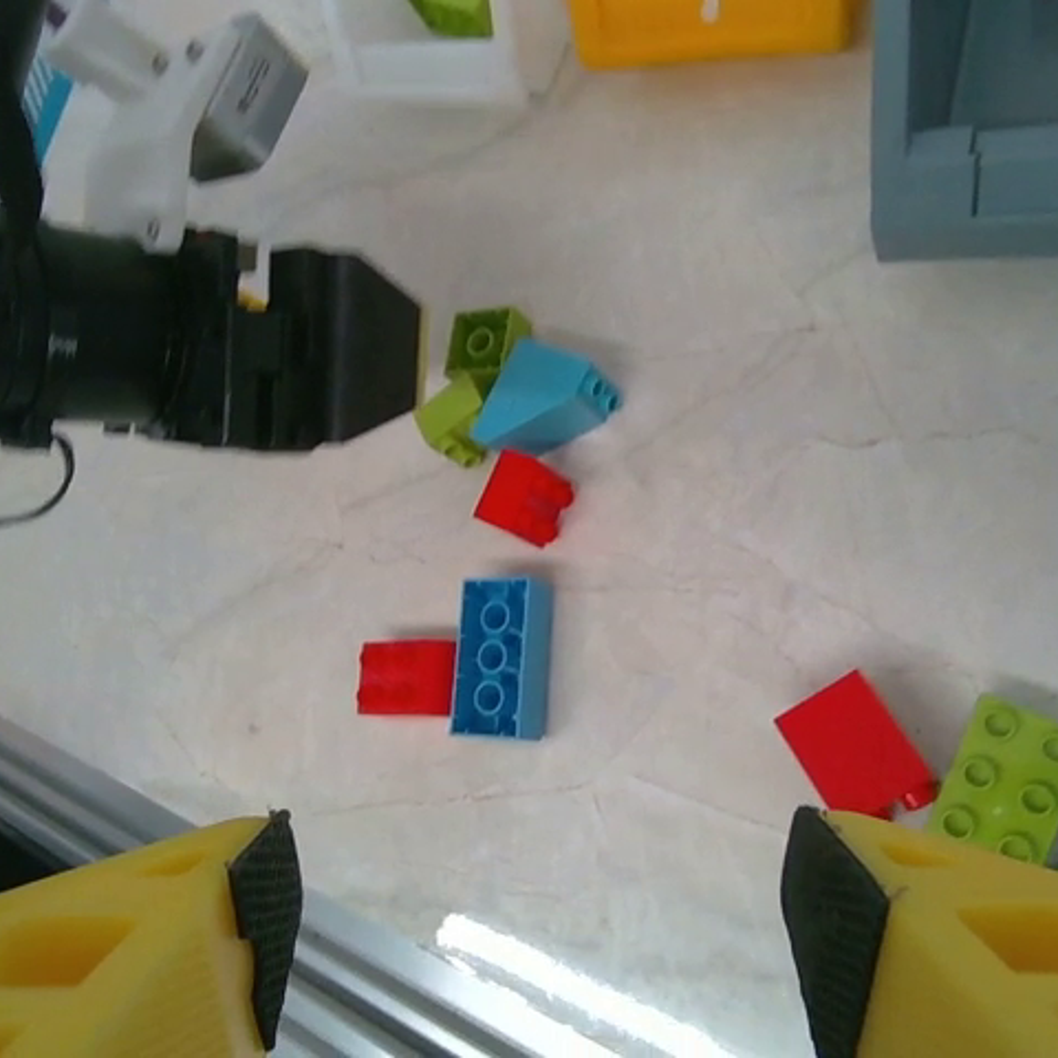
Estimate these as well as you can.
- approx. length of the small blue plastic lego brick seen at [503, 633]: 6.2 cm
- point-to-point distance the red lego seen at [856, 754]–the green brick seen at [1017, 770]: 4.5 cm
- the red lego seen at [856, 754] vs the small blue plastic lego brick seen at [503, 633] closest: The red lego
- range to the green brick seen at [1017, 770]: 25.2 cm
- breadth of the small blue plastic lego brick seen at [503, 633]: 3.7 cm
